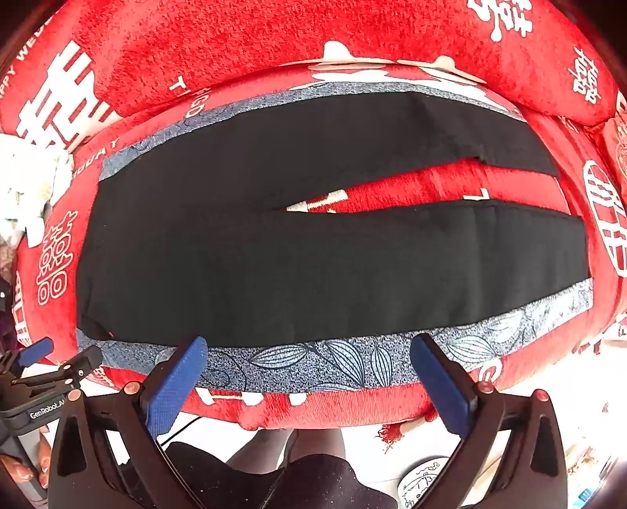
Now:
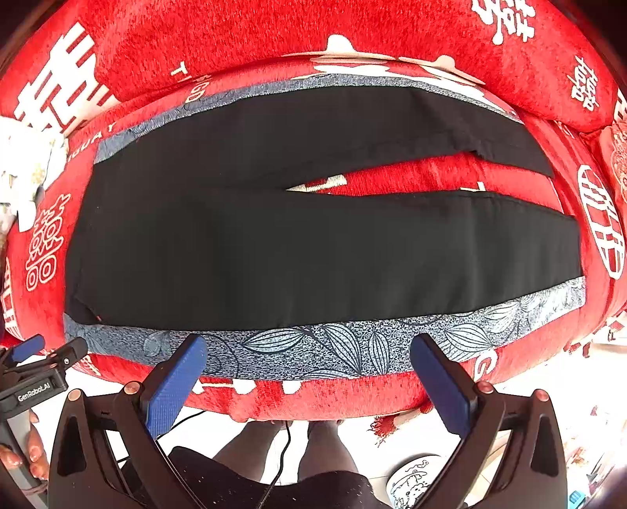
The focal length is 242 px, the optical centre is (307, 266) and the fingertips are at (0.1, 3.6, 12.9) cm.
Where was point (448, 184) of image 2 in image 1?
[451, 193]
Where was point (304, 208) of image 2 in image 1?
[305, 227]
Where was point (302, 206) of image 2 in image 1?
[303, 225]
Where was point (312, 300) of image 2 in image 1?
[314, 317]
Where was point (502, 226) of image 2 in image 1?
[506, 234]
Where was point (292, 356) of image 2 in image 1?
[297, 371]
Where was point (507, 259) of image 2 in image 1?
[511, 268]
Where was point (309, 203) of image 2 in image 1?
[310, 222]
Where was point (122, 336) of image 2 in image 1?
[134, 352]
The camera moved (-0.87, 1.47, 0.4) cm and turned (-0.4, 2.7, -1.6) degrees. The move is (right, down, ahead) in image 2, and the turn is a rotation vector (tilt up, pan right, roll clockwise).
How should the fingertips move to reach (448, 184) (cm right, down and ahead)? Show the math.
In image 1: (451, 193)
Lens distortion: too large to triangulate
Depth by eye ~ 23.0 cm
Right of the camera ~ 16.1 cm
Down from the camera ~ -9.3 cm
From the fingertips = (right, down, depth) - fingertips = (16.1, -9.3, 23.0) - (0.1, 3.6, 12.9) = (16.0, -12.9, 10.1) cm
Between the fingers? no
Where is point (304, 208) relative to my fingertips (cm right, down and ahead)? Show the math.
In image 1: (305, 227)
Lens distortion: small
Without the rotation = (305, 227) rotated by (0.4, -2.7, 1.6) degrees = (295, 225)
Parallax in y = 225 - 208 = 17 px
Pixels from centre = 225 - 266 = -41 px
Depth = (focal length * move down - pixels from centre * move ahead) / parallax = (242 * 1.47 - (-41) * 0.4) / 17 = (355.74 - (-16.4)) / 17 = 372.14 / 17 = 21.9 cm
Right of the camera ~ -0.3 cm
Down from the camera ~ -5.4 cm
From the fingertips = (right, down, depth) - fingertips = (-0.3, -5.4, 21.9) - (0.1, 3.6, 12.9) = (-0.4, -9.0, 9.0) cm
Between the fingers? no
